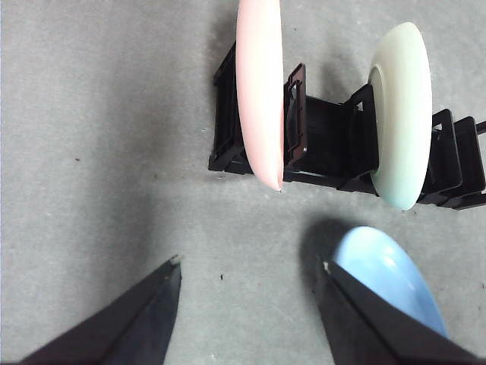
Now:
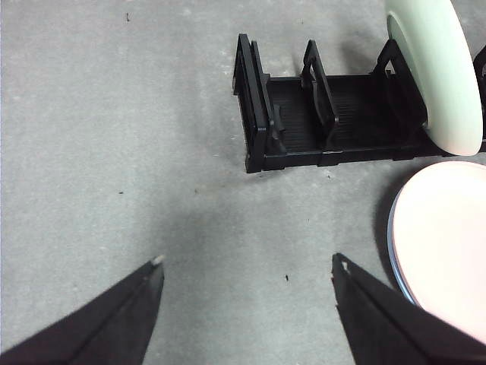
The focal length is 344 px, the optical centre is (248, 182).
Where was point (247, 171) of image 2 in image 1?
[209, 168]
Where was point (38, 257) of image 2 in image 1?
out of view
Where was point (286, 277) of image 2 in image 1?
[221, 276]
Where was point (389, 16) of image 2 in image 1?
[374, 68]
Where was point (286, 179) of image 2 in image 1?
[243, 185]
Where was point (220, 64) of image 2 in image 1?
[208, 47]
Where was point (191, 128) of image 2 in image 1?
[164, 108]
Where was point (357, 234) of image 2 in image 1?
[290, 249]
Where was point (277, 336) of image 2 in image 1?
[201, 328]
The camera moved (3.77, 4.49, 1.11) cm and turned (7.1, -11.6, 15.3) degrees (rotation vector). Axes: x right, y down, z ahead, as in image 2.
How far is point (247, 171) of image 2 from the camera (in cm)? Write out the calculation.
Match in image 1: (209, 168)
Lens distortion: small
Without the rotation = (209, 168) rotated by (-7.1, 11.6, -15.3) degrees = (282, 212)
Shift in y = 212 − 171 = 41 px
Pixels from centre = 212 − 182 = 30 px
Depth = (focal length × move down − pixels from centre × move ahead) / shift = (344 × 4.49 − 30 × 1.11) / 41 = (1544.56 − 33.3) / 41 = 1511.26 / 41 = 36.9 cm
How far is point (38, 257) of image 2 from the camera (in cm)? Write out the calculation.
Match in image 1: out of view, so can't triangulate
Depth by eye ≈ 30.6 cm
